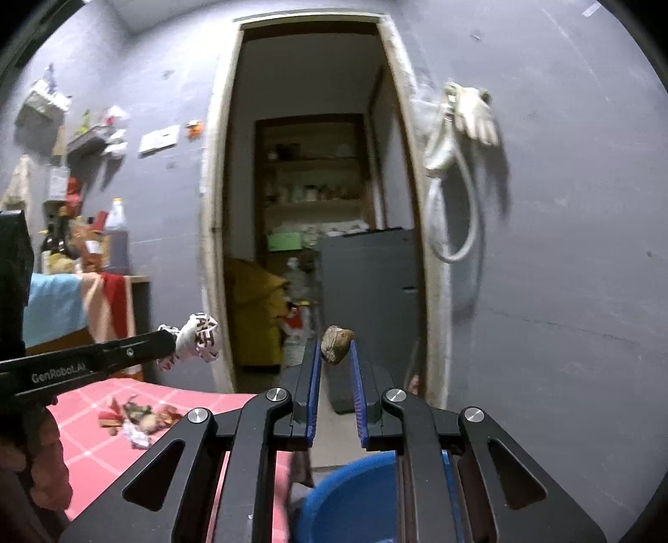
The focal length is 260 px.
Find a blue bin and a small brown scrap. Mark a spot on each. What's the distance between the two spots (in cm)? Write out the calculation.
Blue bin: at (355, 497), depth ≈ 29.4 cm
Small brown scrap: at (336, 343), depth ≈ 11.9 cm
Gap in the image plane ≈ 31.7 cm
Depth gap = 29.4 - 11.9 = 17.5 cm
Straight-line distance = √(gap in the image plane² + depth gap²) = √(31.7² + 17.5²) = 36.2 cm
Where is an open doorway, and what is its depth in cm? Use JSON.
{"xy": [309, 209], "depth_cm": 201.9}
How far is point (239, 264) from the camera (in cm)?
171.1
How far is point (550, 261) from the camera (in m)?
0.41
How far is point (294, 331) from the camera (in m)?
1.63
